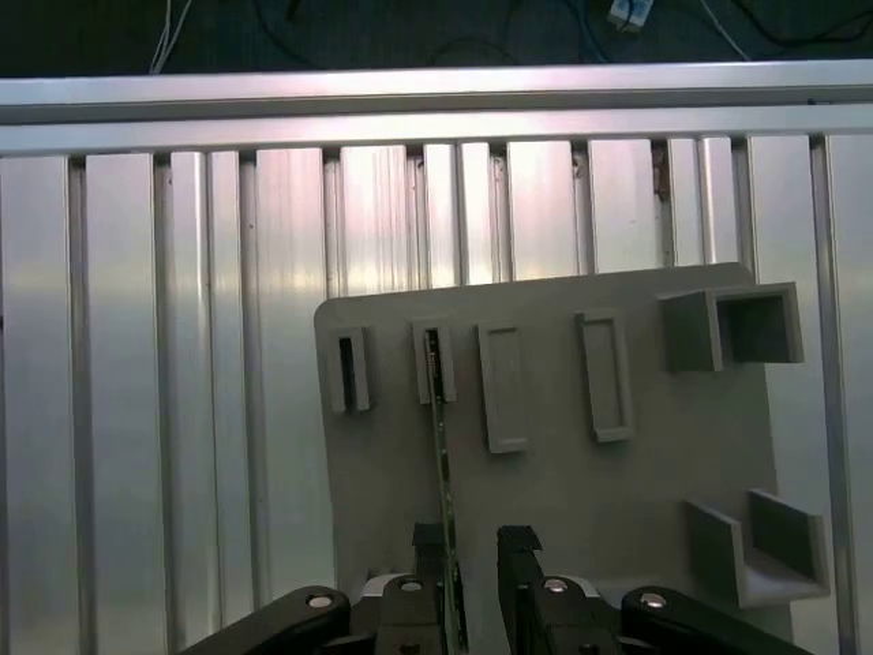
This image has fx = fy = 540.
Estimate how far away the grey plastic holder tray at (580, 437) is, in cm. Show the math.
Actual size ≈ 20.5 cm
Edges: (330, 484), (769, 444)
Size in the image = √((769 − 330)² + (484 − 444)²) = 441 px
Distance from the camera = focal length × actual size / size in the image = 540 × 20.5 / 441 = 25.1 cm
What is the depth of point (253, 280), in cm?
25.3
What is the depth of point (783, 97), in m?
0.268
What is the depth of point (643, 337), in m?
0.250
